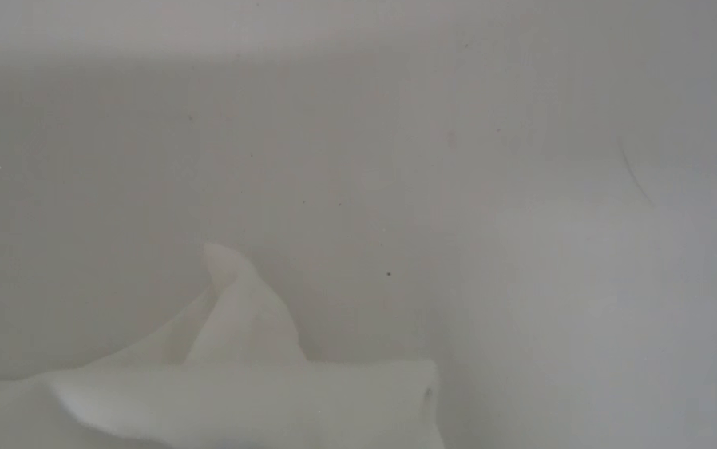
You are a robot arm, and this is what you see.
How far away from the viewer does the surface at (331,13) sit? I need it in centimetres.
17.4
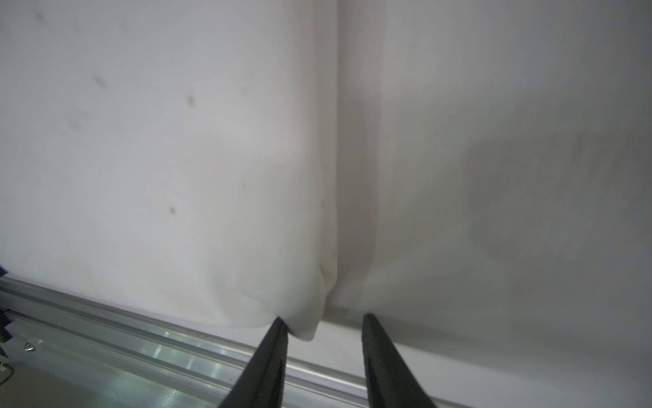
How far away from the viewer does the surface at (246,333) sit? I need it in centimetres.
12.7
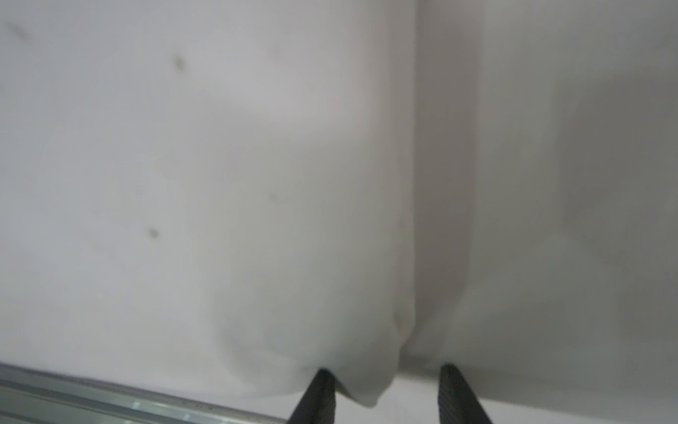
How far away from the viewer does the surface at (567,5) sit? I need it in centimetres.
4.3
